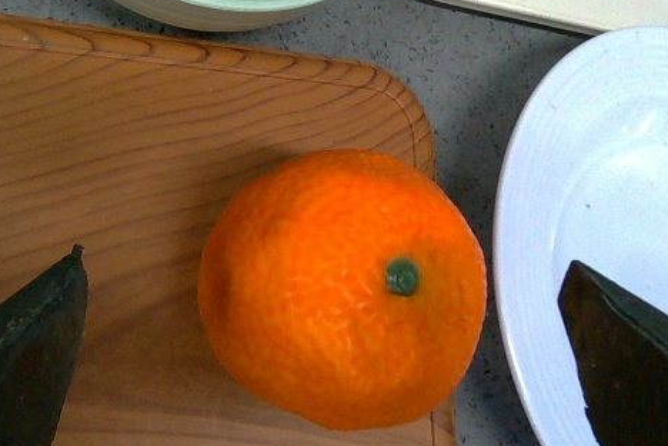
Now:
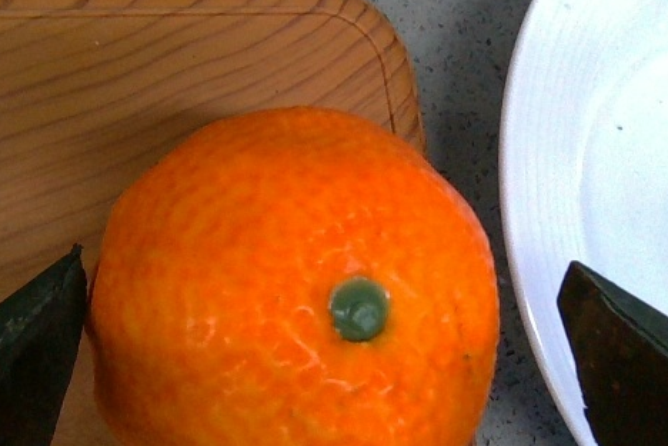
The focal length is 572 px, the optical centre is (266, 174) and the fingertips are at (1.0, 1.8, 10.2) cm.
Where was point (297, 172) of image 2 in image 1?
[375, 186]
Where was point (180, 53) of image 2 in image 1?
[268, 104]
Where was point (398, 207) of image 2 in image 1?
[432, 219]
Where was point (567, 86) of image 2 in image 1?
[549, 167]
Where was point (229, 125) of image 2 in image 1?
[325, 154]
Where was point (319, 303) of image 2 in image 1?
[380, 267]
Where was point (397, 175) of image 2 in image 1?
[433, 199]
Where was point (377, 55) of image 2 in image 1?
[409, 124]
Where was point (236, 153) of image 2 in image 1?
[335, 170]
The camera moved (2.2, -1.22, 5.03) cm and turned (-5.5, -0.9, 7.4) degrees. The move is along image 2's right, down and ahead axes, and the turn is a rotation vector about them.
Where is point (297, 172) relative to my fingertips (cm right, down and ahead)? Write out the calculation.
Same point in image 1: (375, 186)
Lens distortion: small
Corrected for the turn = (375, 186) rotated by (5.5, 0.9, -7.4) degrees = (382, 116)
Shift in x = 382 - 297 = 85 px
Pixels from centre = 382 - 266 = 116 px
Depth = (focal length * move right - pixels from centre * move ahead) / shift = (572 * 2.2 - 116 * 5.03) / 85 = (1258.4 - 583.48) / 85 = 674.92 / 85 = 7.9 cm
Right of the camera = (x - centre x) * depth / focal length = (297 - 266) * 7.9 / 572 = 0.4 cm
Down from the camera = (y - centre y) * depth / focal length = (172 - 174) * 7.9 / 572 = 0.0 cm
From the fingertips = (right, down, depth) - fingertips = (0.4, 0.0, 7.9) - (1.0, 1.8, 10.2) = (-0.6, -1.8, -2.3) cm
Between the fingers? no
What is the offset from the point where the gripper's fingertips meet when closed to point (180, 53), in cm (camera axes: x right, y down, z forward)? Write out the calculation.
Same point in image 1: (268, 104)
Lens distortion: small
Corrected for the turn = (268, 104) rotated by (5.5, 0.9, -7.4) degrees = (264, 47)
Shift in x = 264 - 180 = 84 px
Pixels from centre = 264 - 266 = -2 px
Depth = (focal length * move right - pixels from centre * move ahead) / shift = (572 * 2.2 - (-2) * 5.03) / 84 = (1258.4 - (-10.06)) / 84 = 1268.46 / 84 = 15.1 cm
Right of the camera = (x - centre x) * depth / focal length = (180 - 266) * 15.1 / 572 = -2.3 cm
Down from the camera = (y - centre y) * depth / focal length = (53 - 174) * 15.1 / 572 = -3.2 cm
From the fingertips = (right, down, depth) - fingertips = (-2.3, -3.2, 15.1) - (1.0, 1.8, 10.2) = (-3.3, -5.0, 4.9) cm
Between the fingers? no
